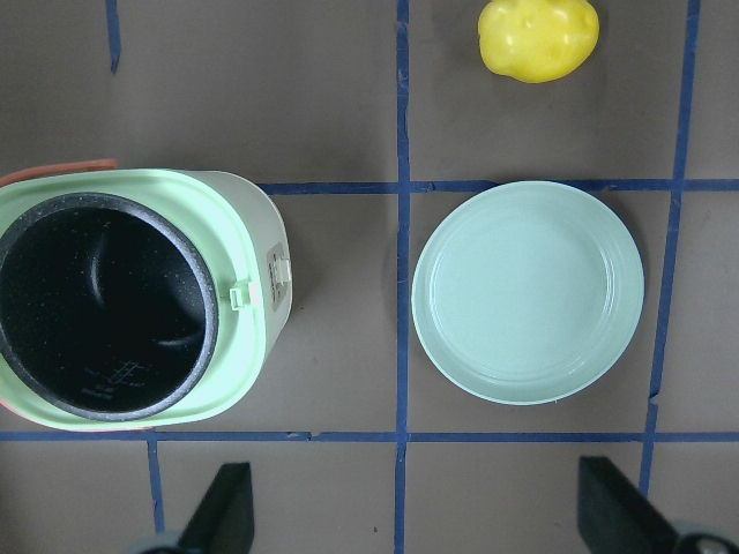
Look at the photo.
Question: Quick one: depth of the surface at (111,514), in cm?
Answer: The surface at (111,514) sits 54.7 centimetres from the camera.

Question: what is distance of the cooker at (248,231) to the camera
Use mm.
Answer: The camera sees the cooker at (248,231) at a depth of 324 millimetres.

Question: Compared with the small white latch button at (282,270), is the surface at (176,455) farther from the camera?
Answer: Yes

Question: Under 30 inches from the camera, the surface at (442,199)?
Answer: Yes

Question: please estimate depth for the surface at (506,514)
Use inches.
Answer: The distance between the lens and the surface at (506,514) is 21.1 inches.

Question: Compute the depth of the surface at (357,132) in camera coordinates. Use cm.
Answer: The surface at (357,132) sits 46.4 centimetres from the camera.

